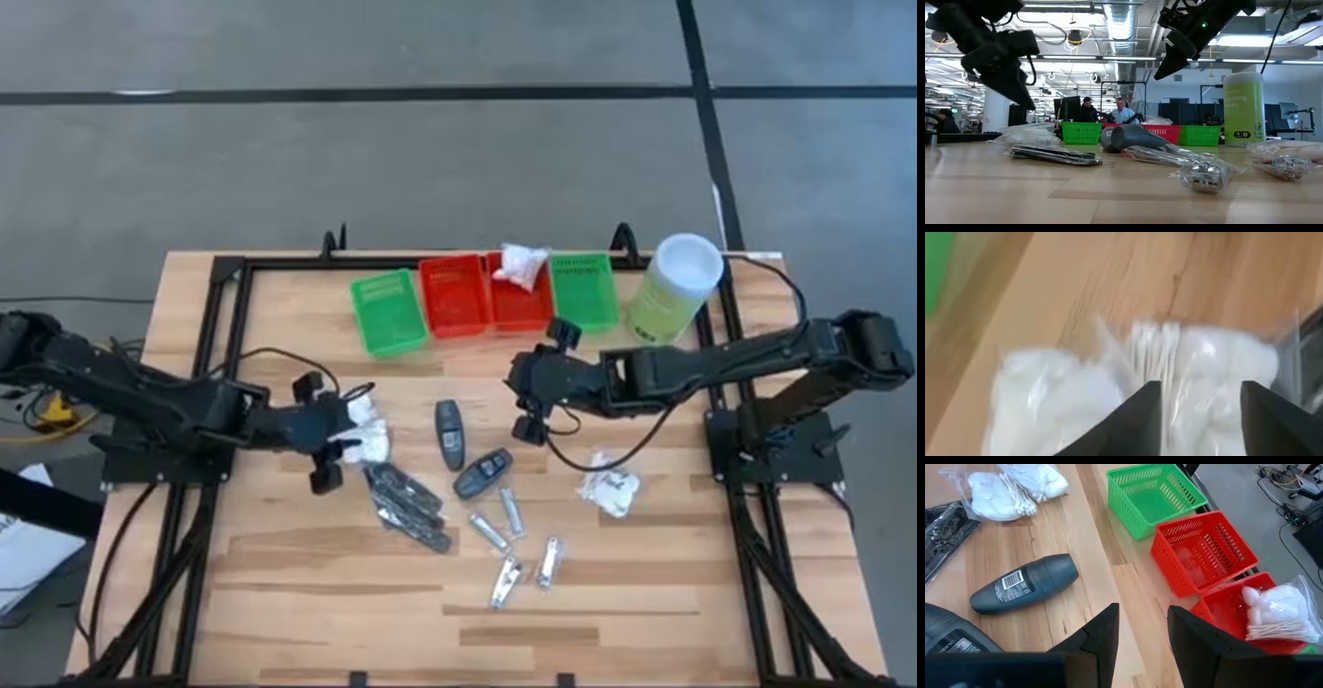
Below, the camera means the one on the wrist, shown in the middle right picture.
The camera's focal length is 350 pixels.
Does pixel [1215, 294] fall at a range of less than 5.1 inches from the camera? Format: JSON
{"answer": false}

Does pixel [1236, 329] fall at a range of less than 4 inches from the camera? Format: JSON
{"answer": false}

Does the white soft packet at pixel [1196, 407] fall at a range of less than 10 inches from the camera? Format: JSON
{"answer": true}

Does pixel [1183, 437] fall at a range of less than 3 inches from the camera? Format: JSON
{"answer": false}

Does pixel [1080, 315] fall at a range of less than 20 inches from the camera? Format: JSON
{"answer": true}

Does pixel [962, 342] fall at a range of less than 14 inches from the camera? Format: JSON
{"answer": true}

